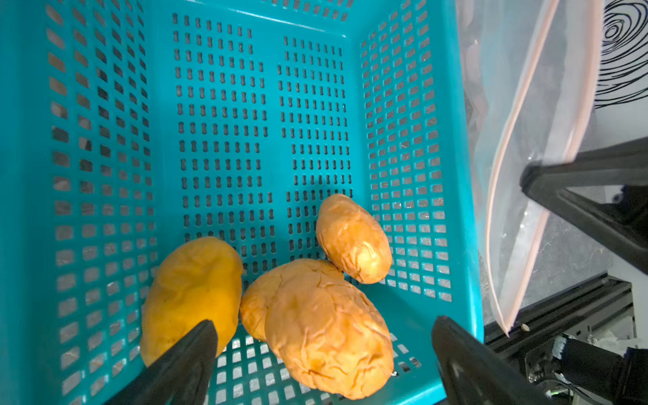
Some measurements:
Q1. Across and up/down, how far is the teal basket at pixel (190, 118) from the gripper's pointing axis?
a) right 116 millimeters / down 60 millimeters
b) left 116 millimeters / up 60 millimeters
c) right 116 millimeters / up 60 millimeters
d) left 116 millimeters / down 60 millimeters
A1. b

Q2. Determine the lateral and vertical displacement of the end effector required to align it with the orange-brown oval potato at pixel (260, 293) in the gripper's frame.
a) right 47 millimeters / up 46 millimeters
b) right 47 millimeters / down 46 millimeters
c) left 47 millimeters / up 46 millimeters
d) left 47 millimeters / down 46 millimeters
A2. d

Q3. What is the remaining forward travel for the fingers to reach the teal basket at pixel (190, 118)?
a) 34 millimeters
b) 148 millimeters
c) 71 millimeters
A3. b

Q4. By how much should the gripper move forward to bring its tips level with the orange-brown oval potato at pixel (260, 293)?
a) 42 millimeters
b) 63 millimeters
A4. b

